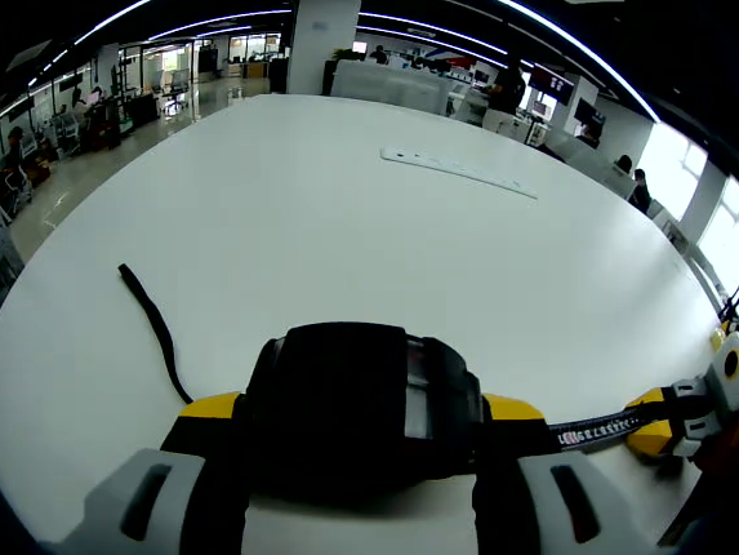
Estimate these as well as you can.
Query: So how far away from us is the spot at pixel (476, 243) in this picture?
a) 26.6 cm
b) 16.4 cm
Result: a
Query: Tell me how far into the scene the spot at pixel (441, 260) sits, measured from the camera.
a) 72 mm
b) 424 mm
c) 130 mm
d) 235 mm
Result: d
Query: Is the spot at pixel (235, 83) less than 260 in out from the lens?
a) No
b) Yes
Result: b
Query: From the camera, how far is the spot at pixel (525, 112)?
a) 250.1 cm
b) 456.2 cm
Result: a
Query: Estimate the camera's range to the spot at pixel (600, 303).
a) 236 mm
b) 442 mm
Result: a
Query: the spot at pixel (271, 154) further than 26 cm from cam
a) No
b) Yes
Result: b
